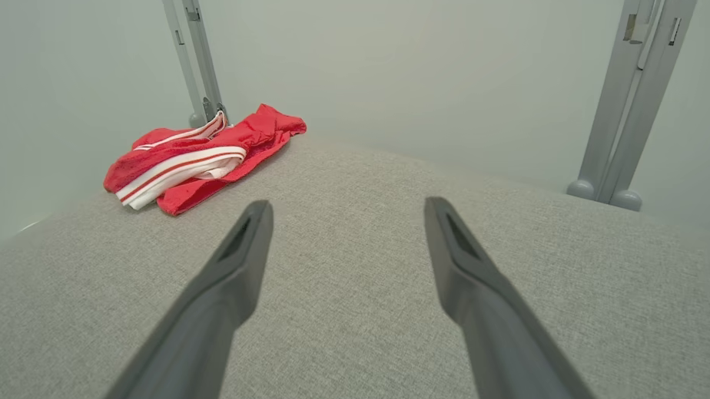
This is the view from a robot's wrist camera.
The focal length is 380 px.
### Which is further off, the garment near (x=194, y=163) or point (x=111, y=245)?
the garment near (x=194, y=163)

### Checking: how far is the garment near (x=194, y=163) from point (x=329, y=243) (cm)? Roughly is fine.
20 centimetres

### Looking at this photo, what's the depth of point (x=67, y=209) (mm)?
435 millimetres

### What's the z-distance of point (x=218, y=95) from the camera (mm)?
1109 millimetres

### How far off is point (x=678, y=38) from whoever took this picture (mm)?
493 millimetres

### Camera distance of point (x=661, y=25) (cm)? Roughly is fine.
50 centimetres

